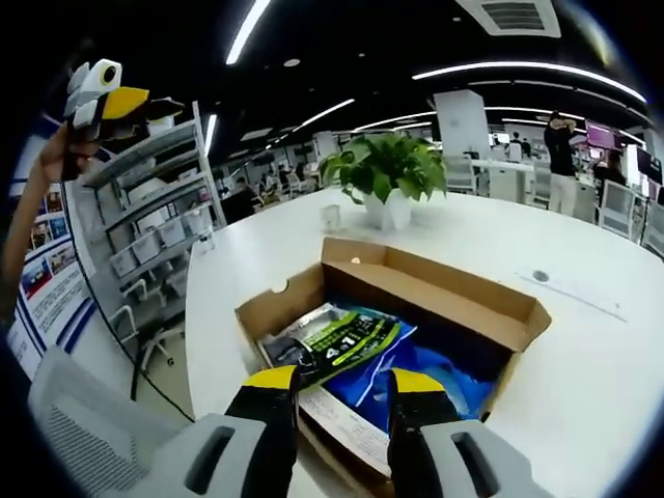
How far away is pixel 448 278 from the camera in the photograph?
327 mm

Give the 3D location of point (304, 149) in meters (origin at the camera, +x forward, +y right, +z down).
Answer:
(5.808, -1.095, -3.481)

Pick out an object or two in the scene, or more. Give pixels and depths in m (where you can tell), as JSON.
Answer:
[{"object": "blue bag", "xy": [466, 390], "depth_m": 0.141}, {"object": "box", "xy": [436, 302]}, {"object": "packet", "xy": [348, 338], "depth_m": 0.228}, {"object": "plant", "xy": [386, 171], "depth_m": 0.522}]

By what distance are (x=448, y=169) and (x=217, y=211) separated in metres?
2.962

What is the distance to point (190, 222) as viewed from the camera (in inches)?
68.04

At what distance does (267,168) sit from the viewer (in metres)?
5.742

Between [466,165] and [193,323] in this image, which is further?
[466,165]

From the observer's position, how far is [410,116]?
15.016 feet

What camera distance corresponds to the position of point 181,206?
4.051 metres

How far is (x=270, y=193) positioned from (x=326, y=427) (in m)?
5.749

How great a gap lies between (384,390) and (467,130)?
564.3 centimetres

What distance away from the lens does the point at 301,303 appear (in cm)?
33.1

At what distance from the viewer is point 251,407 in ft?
0.216

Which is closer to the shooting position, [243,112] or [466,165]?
[466,165]

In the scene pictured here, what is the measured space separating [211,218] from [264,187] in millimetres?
3989

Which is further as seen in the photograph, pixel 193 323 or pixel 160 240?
pixel 160 240

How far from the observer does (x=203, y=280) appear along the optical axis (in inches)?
24.32

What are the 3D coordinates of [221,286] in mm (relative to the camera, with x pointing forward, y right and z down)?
(546, -334, 56)
